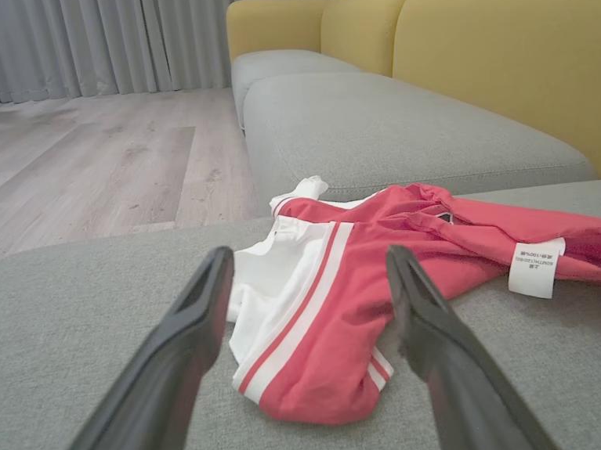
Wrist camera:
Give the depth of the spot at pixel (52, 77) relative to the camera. ~120.9 in.
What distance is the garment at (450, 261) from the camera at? ~10.8 in.
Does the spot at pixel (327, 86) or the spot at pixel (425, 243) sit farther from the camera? The spot at pixel (327, 86).
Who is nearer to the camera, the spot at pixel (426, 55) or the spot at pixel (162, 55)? The spot at pixel (426, 55).
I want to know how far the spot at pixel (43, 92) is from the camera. ~122.2 in.
